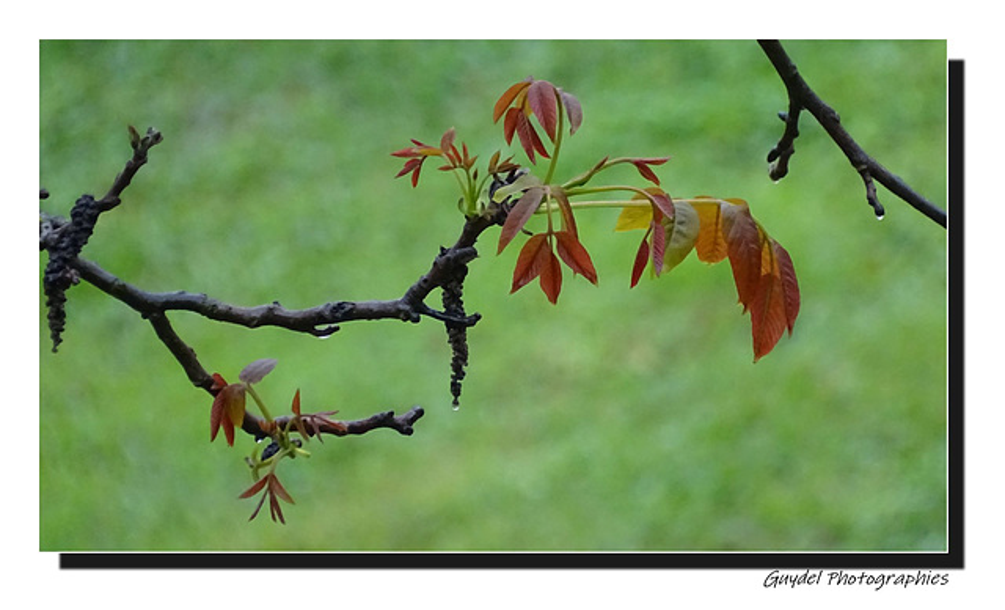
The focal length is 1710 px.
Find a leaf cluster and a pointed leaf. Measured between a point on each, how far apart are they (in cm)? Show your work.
Leaf cluster: pixel (638, 206), depth ≈ 68.5 cm
Pointed leaf: pixel (743, 250), depth ≈ 66.8 cm
Gap in the image plane ≈ 4.4 cm
Depth gap = 68.5 - 66.8 = 1.7 cm
Distance = √(gap in the image plane² + depth gap²) = √(4.4² + 1.7²) = 4.7 cm
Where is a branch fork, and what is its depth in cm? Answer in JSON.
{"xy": [839, 139], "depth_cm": 72.8}
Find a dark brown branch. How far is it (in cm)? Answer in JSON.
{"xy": [247, 316], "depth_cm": 67.2}
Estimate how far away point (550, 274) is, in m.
0.650
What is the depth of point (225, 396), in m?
0.718
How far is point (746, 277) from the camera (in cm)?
67.1
